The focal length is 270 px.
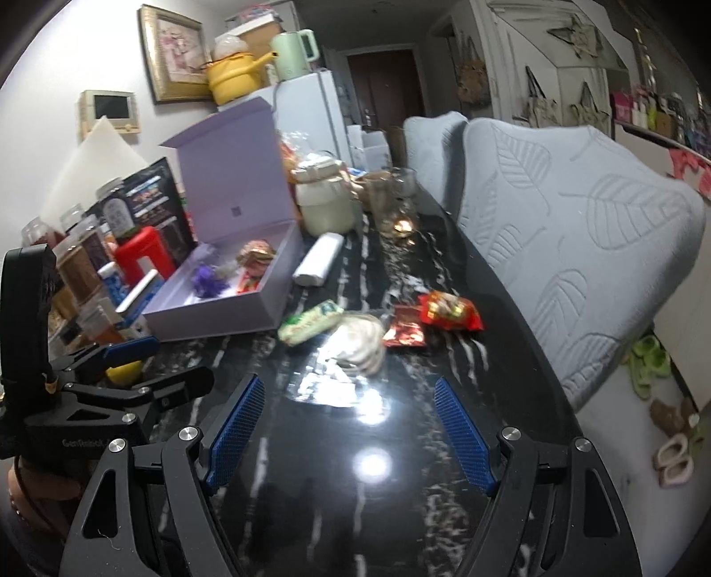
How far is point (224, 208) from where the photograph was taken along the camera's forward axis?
1.494 ft

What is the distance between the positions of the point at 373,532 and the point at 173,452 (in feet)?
0.49

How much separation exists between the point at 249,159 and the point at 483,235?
42.8 centimetres

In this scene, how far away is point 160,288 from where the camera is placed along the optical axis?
14.80 inches

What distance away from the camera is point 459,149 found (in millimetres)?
498

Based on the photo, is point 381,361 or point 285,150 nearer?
point 381,361

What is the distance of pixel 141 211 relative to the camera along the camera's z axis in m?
0.41

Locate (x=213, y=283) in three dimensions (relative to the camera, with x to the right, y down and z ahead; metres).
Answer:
(-0.224, -0.032, 0.408)

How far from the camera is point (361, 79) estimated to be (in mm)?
2789

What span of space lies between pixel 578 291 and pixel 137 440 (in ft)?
1.18

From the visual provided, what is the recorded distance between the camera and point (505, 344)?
23.8 cm

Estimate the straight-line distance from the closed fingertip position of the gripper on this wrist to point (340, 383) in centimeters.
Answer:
11.7

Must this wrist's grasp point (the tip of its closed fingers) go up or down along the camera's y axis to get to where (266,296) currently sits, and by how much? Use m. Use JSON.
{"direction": "up", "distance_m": 0.044}

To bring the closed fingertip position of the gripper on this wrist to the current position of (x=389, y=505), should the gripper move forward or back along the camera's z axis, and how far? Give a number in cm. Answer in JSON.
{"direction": "forward", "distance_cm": 2.0}

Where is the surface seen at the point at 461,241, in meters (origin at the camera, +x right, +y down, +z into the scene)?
(0.178, -0.098, 0.405)

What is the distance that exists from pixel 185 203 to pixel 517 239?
59.5 centimetres

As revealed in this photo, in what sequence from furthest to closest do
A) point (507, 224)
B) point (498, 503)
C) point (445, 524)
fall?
point (507, 224), point (445, 524), point (498, 503)

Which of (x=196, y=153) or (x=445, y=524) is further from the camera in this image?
(x=196, y=153)

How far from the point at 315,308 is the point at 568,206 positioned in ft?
1.10

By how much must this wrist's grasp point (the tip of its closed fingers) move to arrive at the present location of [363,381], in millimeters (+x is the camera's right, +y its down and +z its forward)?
(11, 35, 112)

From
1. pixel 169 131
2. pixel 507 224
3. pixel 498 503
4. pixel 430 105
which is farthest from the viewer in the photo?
pixel 430 105

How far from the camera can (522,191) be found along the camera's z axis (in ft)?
1.03

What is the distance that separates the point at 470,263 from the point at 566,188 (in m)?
0.18

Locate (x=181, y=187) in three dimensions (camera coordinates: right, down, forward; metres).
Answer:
(-0.351, -0.239, 0.451)

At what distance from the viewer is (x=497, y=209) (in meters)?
0.38

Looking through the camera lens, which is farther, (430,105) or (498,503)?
(430,105)

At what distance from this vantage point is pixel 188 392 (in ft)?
0.39
